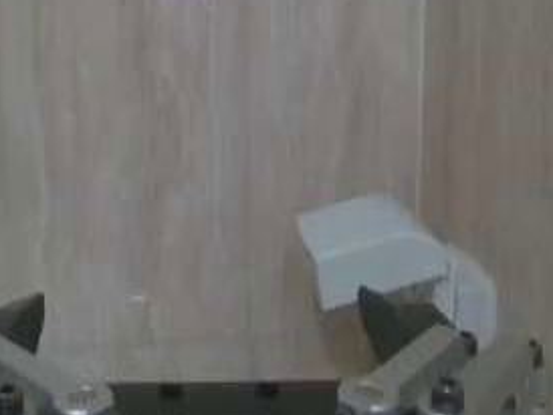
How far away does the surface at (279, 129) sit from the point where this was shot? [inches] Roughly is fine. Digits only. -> 24
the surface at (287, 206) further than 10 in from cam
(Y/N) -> Y.
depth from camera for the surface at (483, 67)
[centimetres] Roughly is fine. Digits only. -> 57
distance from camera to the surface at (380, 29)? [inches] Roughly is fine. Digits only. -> 24
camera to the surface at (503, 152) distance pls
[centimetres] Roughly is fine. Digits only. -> 55
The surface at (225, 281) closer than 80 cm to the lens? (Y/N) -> Y.
